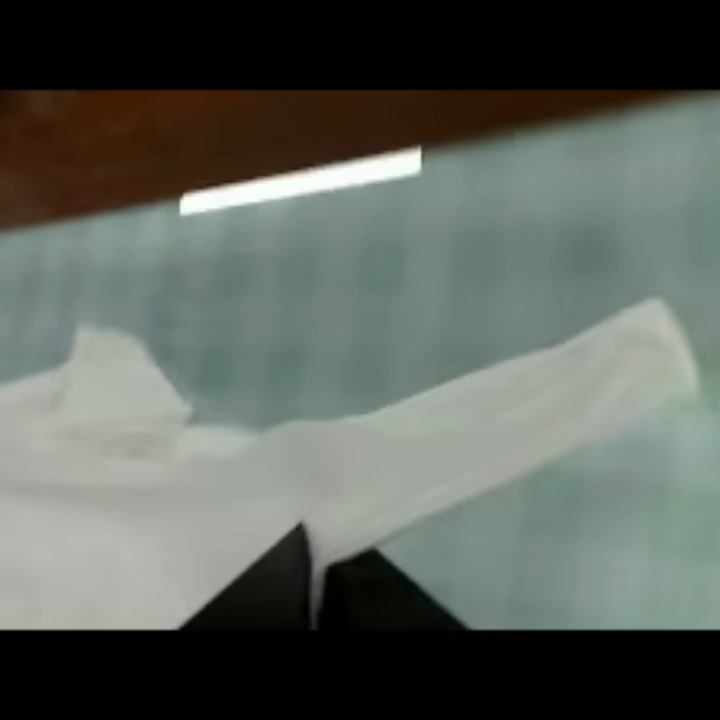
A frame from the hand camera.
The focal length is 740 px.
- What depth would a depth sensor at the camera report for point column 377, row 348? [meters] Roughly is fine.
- 0.56 meters
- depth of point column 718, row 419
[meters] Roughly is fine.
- 0.43 meters
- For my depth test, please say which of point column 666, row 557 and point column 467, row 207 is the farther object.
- point column 467, row 207
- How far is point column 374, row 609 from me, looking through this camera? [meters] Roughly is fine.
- 0.14 meters
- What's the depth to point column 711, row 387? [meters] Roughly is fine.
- 0.43 meters
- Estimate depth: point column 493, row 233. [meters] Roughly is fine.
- 0.52 meters
